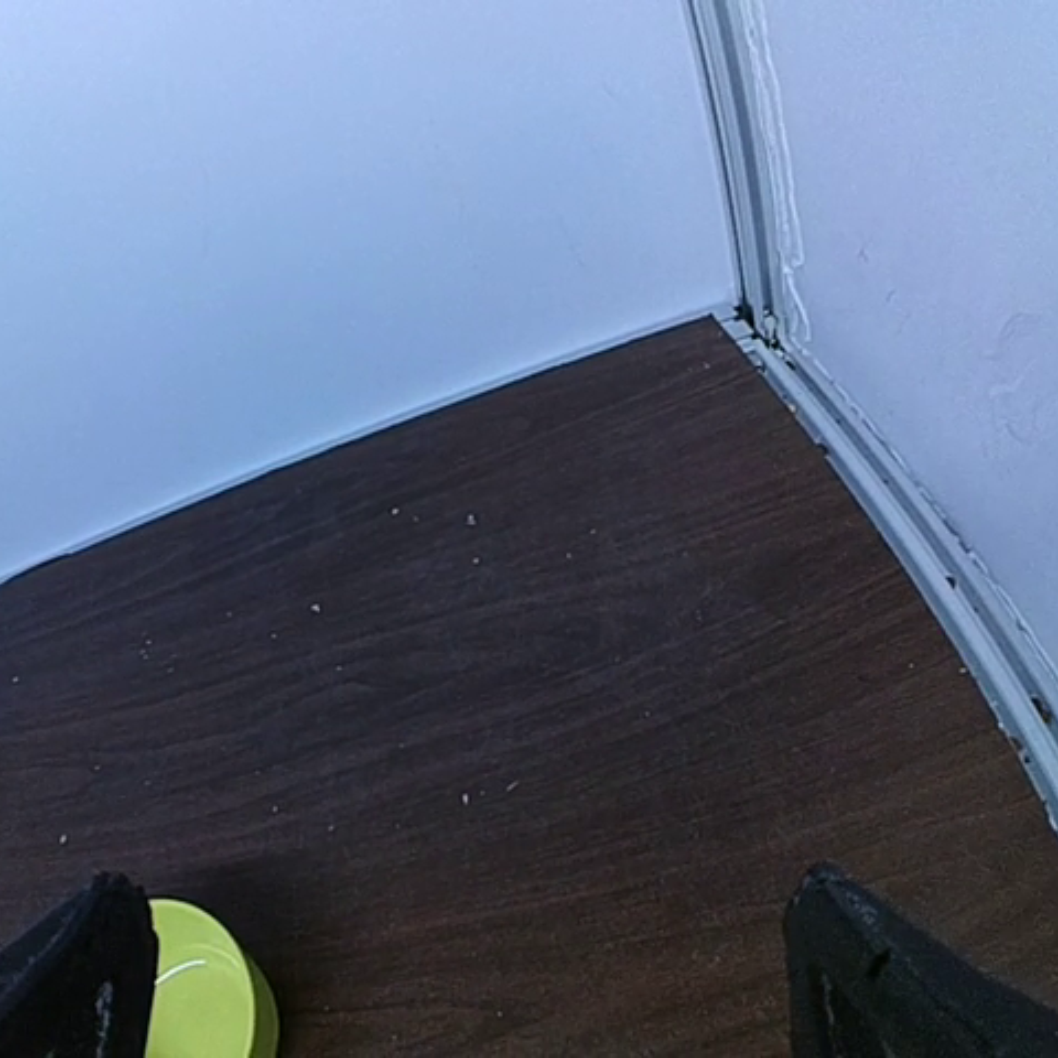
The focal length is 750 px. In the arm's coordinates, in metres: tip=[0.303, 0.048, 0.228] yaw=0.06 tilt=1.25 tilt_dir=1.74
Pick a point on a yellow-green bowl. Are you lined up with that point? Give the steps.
Yellow-green bowl: at (214, 1008)
Going straight down, the gripper lands at: (648, 1052)
Error right in the image ≈ -0.193 m
Error up in the image ≈ 0.025 m
Image right, in the arm's axes = (cos(yaw), sin(yaw)) = (cos(0.06), sin(0.06)) = (0.998, 0.060)
Image up, in the arm's axes = (-sin(yaw), cos(yaw)) = (-0.060, 0.998)
Move = error right × image right + error up × image up = -0.193 × (0.998, 0.060) + 0.025 × (-0.060, 0.998) = (-0.194, 0.013) m
Target = tip + move = (0.303, 0.048) + (-0.194, 0.013) = (0.109, 0.061) m
Distance to move = √((-0.194)² + 0.013²) = 0.194 m
Lined up (within 0.02 m)? 0.194 ≥ 0.02, so no
